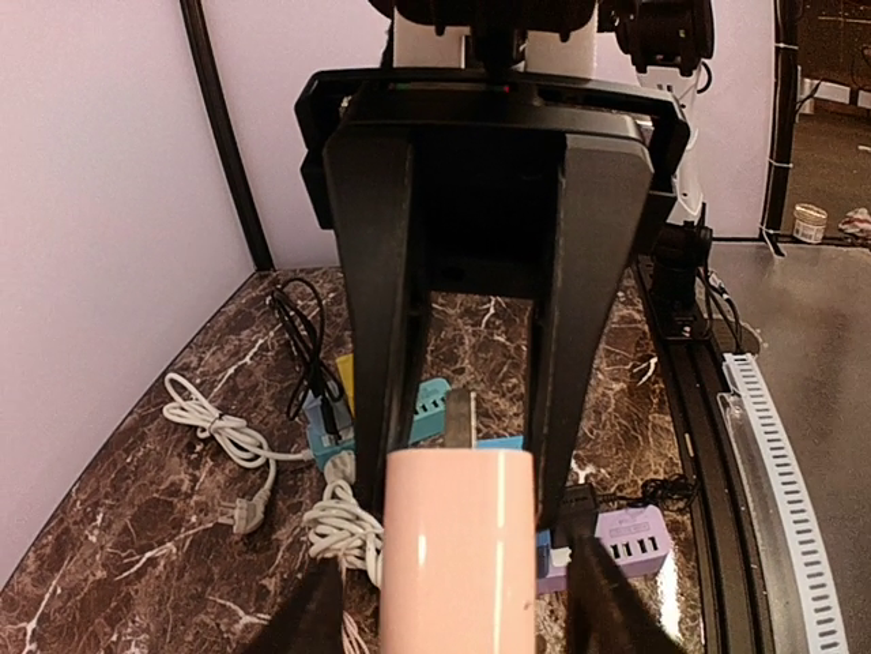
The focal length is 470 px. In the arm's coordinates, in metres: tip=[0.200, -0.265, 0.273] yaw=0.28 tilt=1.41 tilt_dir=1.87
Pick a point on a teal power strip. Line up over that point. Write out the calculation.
Teal power strip: pixel (428, 425)
Spot straight below the gripper: (435, 576)
Gap right in the image ~ -0.038 m
Gap up in the image ~ 0.291 m
Image right, in the arm's axes = (cos(yaw), sin(yaw)) = (cos(0.28), sin(0.28)) = (0.961, 0.276)
Image up, in the arm's axes = (-sin(yaw), cos(yaw)) = (-0.276, 0.961)
Move = gap right * image right + gap up * image up = -0.038 * (0.961, 0.276) + 0.291 * (-0.276, 0.961) = (-0.117, 0.269) m
Goal = tip + move = (0.200, -0.265) + (-0.117, 0.269) = (0.083, 0.004) m
Distance to move = sqrt((-0.117)**2 + 0.269**2) = 0.293 m
Lined up before moving (within 0.02 m)? 0.293 >= 0.02, so no
